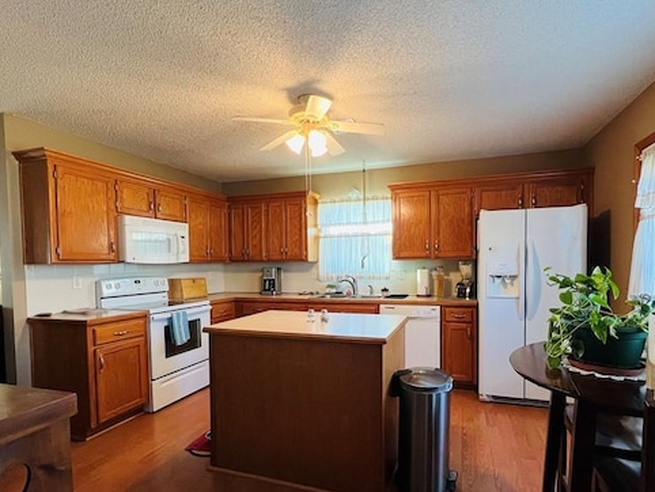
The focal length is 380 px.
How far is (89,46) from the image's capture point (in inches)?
84.1

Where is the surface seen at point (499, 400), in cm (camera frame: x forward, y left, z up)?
(334, -162, -145)

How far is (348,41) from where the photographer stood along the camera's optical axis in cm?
201

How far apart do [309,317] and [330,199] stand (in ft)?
8.63

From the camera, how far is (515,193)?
377 centimetres

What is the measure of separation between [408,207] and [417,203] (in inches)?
4.4

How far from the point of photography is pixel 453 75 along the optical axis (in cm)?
233

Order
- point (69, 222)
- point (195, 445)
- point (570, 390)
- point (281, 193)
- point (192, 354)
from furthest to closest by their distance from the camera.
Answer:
point (281, 193) → point (192, 354) → point (69, 222) → point (195, 445) → point (570, 390)

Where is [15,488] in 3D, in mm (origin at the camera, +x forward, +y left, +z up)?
(2014, 1636, -1286)

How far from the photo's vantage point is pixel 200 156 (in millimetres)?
4222

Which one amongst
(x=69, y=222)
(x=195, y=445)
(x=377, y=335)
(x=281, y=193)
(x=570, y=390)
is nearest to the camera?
(x=570, y=390)

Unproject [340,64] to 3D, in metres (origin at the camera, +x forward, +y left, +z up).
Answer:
(2.22, -0.08, 1.01)

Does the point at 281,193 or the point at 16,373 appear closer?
the point at 16,373

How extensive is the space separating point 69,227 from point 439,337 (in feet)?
11.2

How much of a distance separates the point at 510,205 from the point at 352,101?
2.08 m

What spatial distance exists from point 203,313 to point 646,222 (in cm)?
384

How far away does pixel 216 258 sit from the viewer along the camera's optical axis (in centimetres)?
488

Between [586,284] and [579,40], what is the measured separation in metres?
1.37

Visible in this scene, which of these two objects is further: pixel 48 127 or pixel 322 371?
pixel 48 127

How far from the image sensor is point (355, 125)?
2.59 metres

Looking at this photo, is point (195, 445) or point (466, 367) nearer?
point (195, 445)

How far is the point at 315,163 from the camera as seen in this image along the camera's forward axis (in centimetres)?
460

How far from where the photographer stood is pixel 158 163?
4.51 meters
